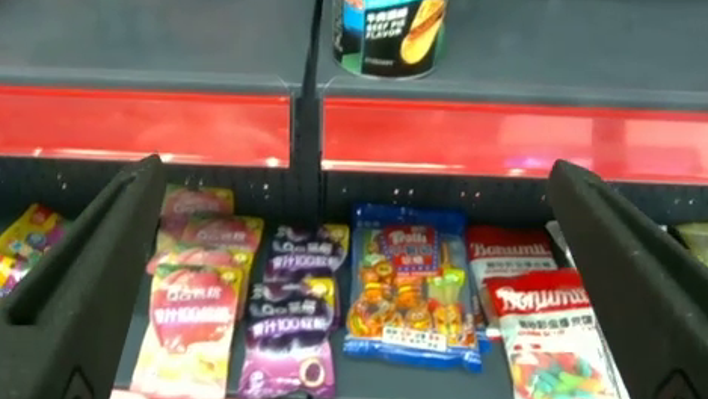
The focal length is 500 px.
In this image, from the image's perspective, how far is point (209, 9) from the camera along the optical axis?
0.34 meters

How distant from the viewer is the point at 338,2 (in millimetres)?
270

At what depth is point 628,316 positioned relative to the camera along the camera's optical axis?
9.9 centimetres

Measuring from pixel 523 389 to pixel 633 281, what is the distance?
0.54 metres

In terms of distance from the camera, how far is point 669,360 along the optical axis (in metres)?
0.09

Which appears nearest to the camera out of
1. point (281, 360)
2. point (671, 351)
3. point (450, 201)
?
point (671, 351)

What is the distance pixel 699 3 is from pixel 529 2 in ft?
0.41

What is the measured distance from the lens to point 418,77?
10.72 inches

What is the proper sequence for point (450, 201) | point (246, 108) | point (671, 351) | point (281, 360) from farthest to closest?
point (450, 201) → point (281, 360) → point (246, 108) → point (671, 351)

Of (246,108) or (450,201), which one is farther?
(450,201)

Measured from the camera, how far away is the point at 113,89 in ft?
0.86

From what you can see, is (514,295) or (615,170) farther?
(514,295)

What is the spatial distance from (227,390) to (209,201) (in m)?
0.28

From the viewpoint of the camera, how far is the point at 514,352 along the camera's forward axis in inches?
23.55

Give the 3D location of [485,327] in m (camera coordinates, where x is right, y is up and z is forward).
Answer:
(0.162, -0.160, 0.630)

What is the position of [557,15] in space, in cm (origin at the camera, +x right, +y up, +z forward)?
(13.7, 12.4, 34.3)

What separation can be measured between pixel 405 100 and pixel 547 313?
448 millimetres

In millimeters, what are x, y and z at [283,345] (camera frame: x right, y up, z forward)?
(-86, -174, 581)

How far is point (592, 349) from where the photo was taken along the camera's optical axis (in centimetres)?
59.7

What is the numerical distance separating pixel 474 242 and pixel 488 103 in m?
0.47

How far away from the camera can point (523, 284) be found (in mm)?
644

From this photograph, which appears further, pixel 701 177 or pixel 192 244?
pixel 192 244

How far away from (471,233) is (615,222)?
0.64m
